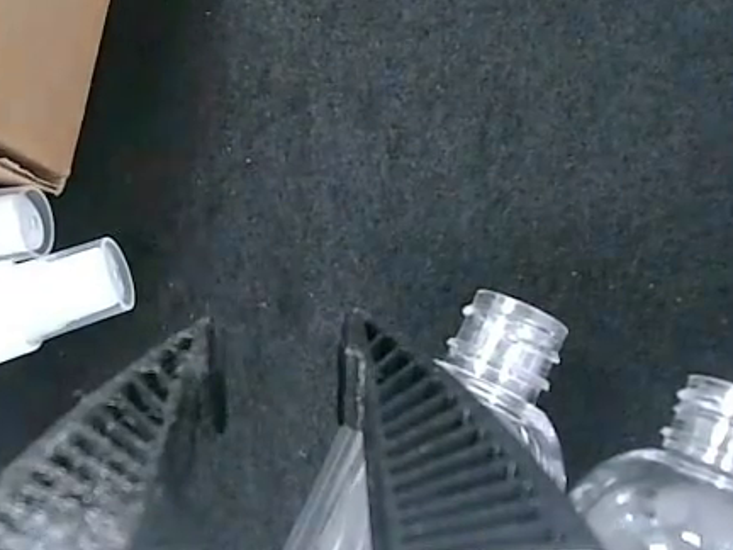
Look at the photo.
is the point at (172, 223) closer than 260 millimetres to the camera
=> Yes
In this picture, how far from the camera is the point at (109, 194)?
=> 208 millimetres
depth of the counter at (518, 55)
=> 204 millimetres
Please verify whether the lens is less than 400 millimetres from the point at (257, 65).
=> Yes
Need depth of the point at (457, 80) from the camera.
=> 206 millimetres
please estimate depth for the point at (528, 77)
=> 203 millimetres
Taking 300 millimetres as the threshold, is the point at (201, 48) beyond it from the camera?
=> No
